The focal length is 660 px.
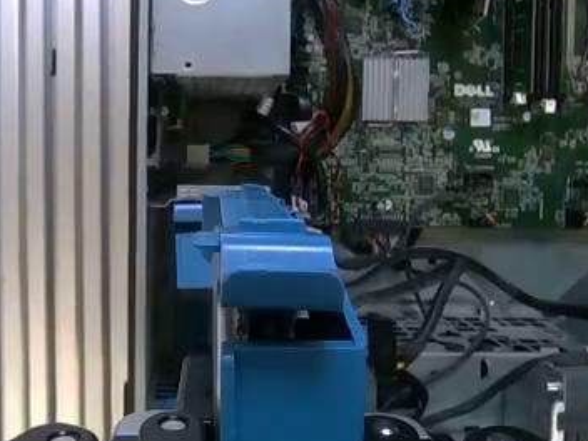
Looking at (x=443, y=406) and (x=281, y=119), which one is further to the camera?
(x=281, y=119)

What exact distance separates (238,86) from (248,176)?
6.7 cm

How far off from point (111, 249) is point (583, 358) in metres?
0.29

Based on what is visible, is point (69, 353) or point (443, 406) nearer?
point (443, 406)

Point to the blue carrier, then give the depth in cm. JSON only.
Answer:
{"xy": [288, 390], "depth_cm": 10.4}

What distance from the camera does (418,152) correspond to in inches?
17.96

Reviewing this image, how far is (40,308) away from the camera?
445 mm

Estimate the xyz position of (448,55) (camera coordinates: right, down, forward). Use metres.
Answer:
(0.102, -0.110, 0.453)

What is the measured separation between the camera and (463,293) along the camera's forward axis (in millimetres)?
482

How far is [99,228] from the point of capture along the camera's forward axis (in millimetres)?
445

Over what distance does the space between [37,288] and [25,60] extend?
0.16 m

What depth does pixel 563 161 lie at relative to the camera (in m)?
0.47

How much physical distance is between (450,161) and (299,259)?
373 mm

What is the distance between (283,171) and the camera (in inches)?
15.45

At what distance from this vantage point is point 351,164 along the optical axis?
0.45 metres

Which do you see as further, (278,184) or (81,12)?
(81,12)

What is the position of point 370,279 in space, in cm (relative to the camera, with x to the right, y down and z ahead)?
(5.1, 4.0, 46.8)

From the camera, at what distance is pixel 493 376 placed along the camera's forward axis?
15.42 inches
